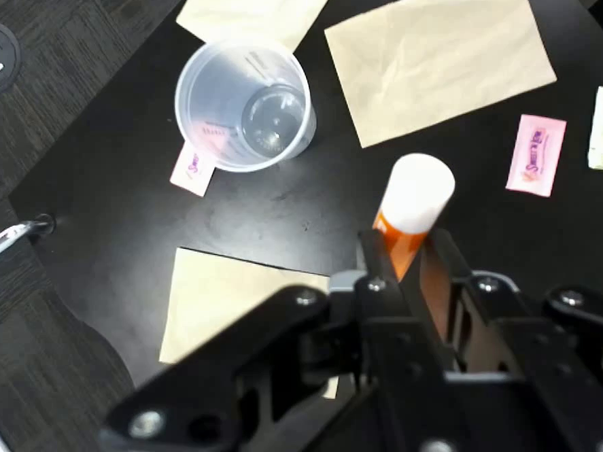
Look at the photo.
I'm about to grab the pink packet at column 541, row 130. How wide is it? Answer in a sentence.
A grasp on the pink packet at column 541, row 130 requires a jaw opening of about 0.035 metres.
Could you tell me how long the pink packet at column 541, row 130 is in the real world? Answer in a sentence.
The span of the pink packet at column 541, row 130 along its longest direction is 0.061 metres.
